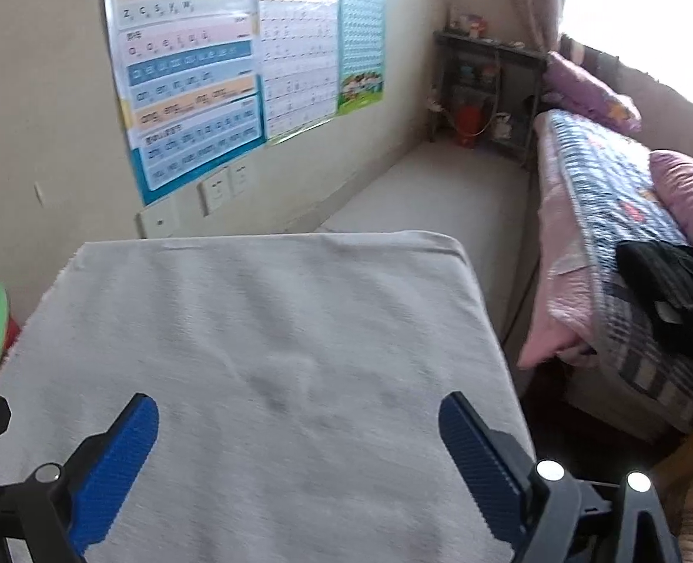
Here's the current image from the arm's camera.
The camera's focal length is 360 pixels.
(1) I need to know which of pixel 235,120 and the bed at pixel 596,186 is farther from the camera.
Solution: Pixel 235,120
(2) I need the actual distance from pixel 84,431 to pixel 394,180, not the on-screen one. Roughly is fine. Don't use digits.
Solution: One thousand five hundred eighty-three millimetres
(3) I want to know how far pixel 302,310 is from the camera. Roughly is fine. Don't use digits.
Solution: Three hundred sixty-five millimetres
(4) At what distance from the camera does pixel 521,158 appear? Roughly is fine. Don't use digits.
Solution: One thousand nine hundred sixty-nine millimetres
